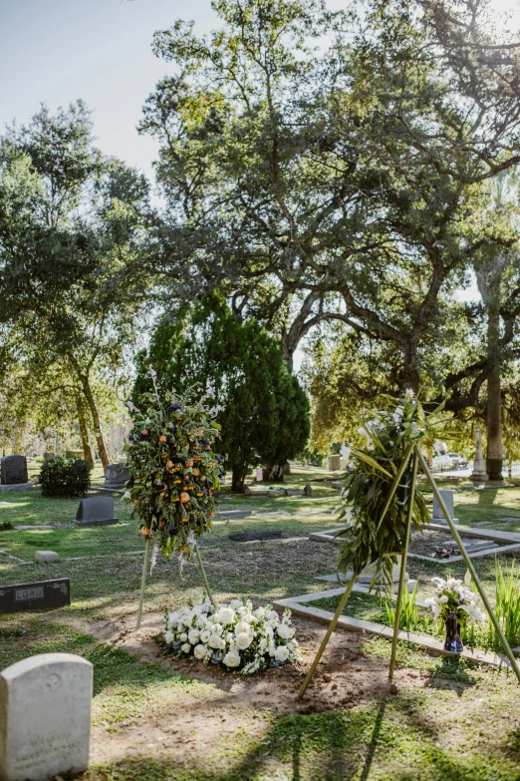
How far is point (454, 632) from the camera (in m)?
5.516
